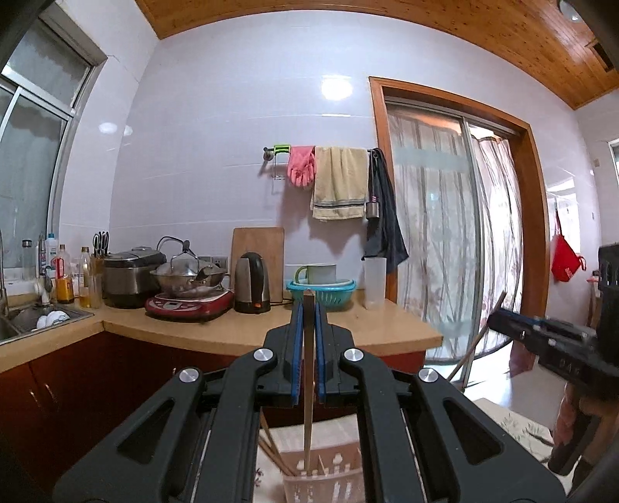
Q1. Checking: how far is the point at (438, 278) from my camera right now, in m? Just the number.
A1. 1.340

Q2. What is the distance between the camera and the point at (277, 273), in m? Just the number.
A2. 1.089

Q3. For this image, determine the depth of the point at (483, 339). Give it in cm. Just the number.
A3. 127.6

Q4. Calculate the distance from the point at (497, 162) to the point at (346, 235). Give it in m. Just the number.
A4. 1.458

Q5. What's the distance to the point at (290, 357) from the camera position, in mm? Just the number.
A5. 81

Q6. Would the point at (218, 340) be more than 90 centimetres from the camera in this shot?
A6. No

